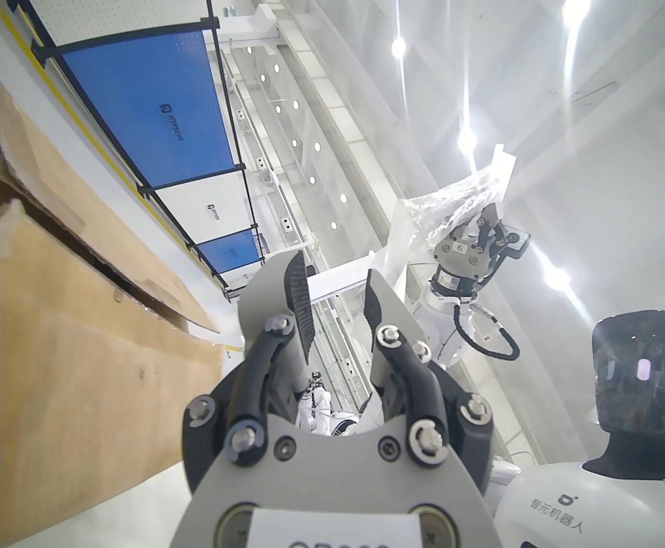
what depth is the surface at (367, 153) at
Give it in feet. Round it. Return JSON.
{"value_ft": 26}
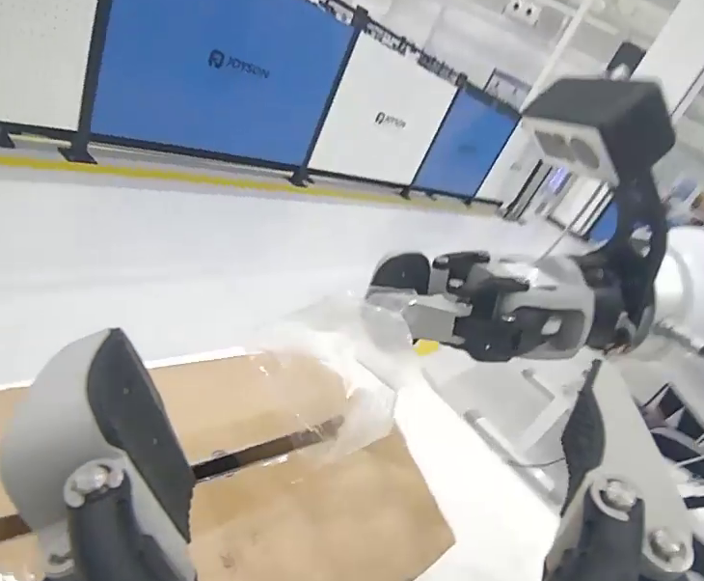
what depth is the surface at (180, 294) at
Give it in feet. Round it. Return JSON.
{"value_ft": 6}
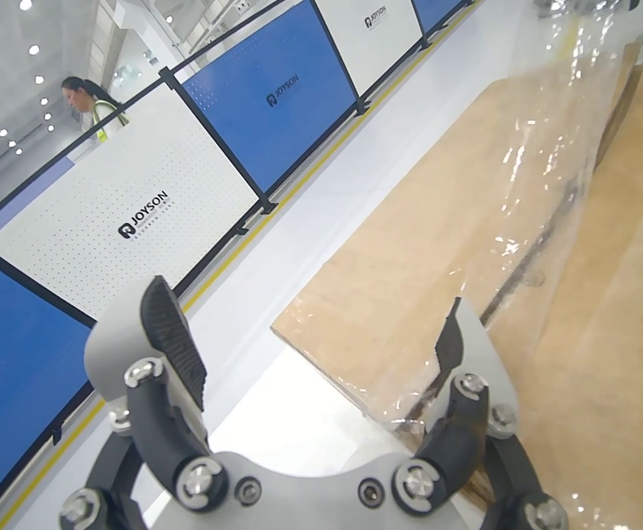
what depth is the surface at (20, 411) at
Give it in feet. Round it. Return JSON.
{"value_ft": 5}
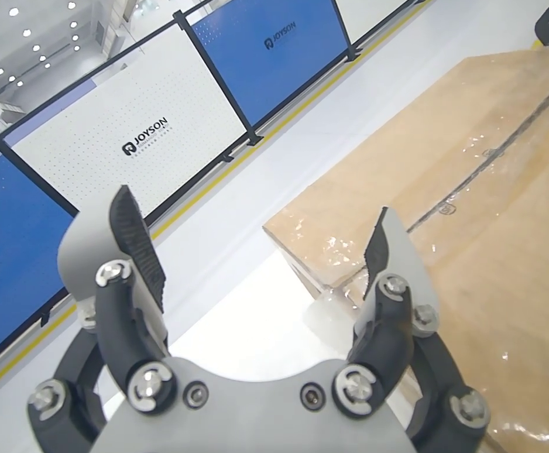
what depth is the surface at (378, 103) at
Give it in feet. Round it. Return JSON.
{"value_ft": 6}
